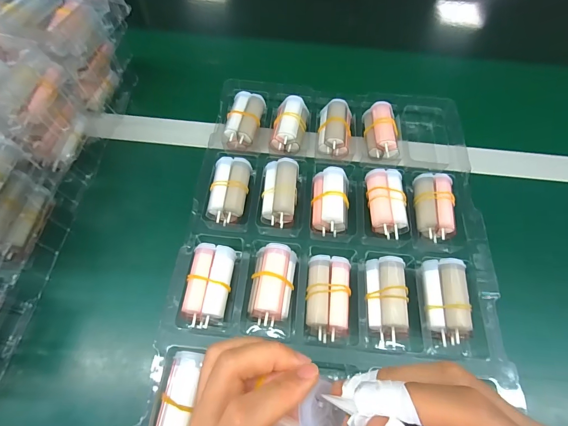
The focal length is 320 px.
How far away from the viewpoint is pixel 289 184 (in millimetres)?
324

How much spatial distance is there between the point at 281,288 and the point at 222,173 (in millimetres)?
131

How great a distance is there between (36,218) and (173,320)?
166 mm

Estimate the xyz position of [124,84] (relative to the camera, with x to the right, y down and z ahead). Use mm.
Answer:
(-207, -167, 421)

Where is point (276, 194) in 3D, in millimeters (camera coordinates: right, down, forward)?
(-7, -18, 318)

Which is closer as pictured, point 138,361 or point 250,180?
point 138,361

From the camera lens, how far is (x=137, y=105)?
0.430 metres

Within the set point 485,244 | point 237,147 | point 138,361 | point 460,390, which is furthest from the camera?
point 237,147

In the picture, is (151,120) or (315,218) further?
(151,120)

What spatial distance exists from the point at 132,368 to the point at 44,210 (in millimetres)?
170

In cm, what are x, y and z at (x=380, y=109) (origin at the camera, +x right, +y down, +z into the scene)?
(11.2, -12.0, 37.7)

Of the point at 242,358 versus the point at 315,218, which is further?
the point at 315,218

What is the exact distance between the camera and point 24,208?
28.8cm

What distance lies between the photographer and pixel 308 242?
33.0 centimetres

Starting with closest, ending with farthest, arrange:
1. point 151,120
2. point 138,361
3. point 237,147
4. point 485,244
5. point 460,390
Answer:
1. point 460,390
2. point 138,361
3. point 485,244
4. point 237,147
5. point 151,120

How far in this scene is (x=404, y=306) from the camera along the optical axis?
0.268 metres

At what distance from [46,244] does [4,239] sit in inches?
1.30

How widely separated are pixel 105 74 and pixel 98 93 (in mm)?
27

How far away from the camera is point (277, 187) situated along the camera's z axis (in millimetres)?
321

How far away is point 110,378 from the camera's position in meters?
0.259

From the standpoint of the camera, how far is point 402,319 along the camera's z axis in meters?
0.265

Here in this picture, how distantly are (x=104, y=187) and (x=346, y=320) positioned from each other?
0.292 m

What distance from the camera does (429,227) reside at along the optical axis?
312mm
